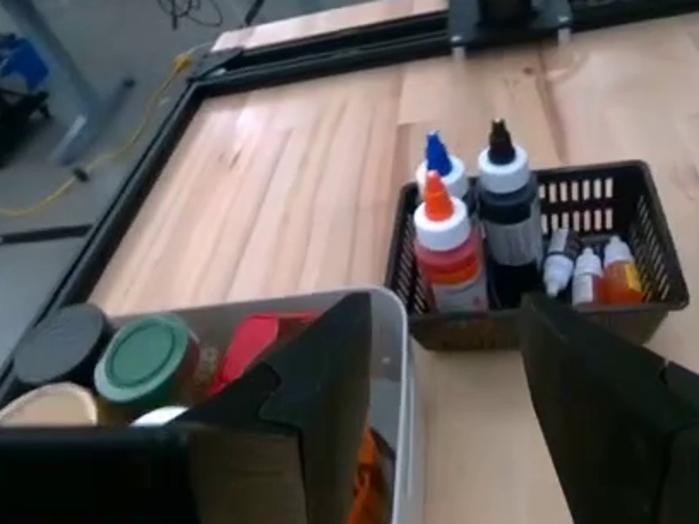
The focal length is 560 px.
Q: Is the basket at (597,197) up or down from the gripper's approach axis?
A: down
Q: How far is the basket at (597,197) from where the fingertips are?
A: 271mm
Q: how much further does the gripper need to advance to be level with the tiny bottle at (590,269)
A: 209mm
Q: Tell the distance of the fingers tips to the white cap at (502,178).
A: 199mm
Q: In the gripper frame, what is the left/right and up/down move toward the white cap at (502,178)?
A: right: 45mm; down: 23mm
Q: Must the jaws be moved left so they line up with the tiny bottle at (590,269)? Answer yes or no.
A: no
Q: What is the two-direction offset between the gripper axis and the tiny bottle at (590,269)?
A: right: 104mm; down: 83mm
